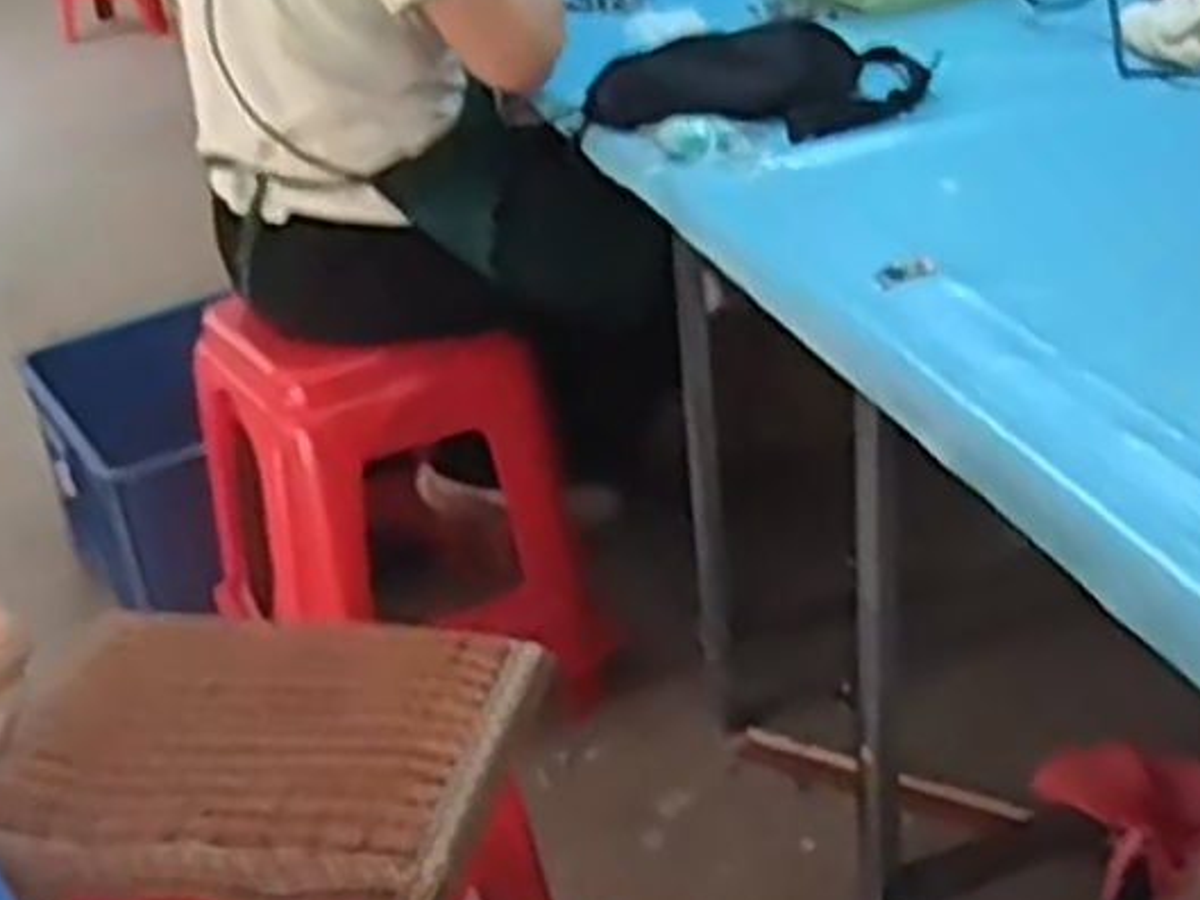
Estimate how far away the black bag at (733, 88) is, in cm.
151.3
